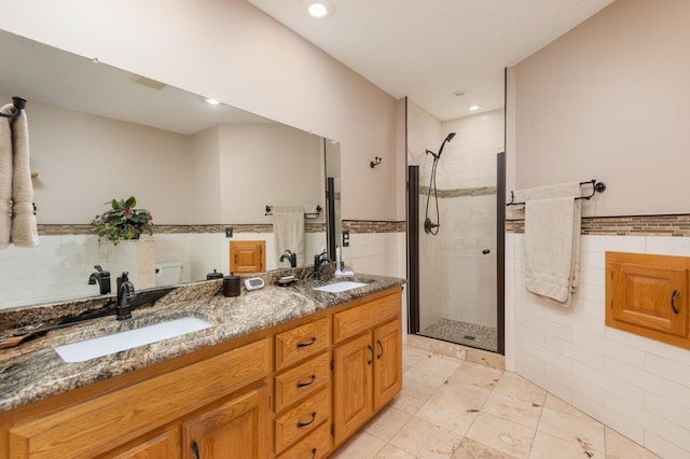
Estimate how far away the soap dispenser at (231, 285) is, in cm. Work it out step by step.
Edges: (231, 274), (231, 297)
True size ~ 12.4 cm
Size in the image = 297 - 274 = 23 px
Focal length ~ 310 px
Depth = focal length * true size / size in the image = 310 * 12.4 / 23 = 167.1 cm
